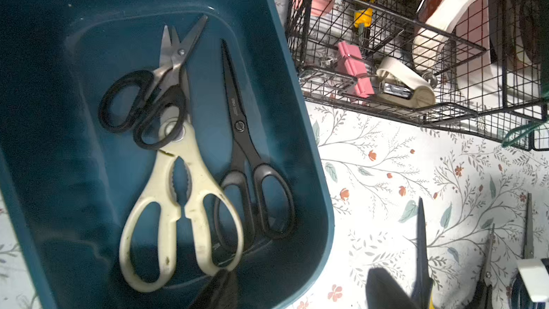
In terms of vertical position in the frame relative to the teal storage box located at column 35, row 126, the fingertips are further down.
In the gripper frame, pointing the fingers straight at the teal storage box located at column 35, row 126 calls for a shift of 15.4 centimetres to the left and 3.6 centimetres up.
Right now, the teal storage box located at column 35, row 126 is 17.1 centimetres from the gripper tips.
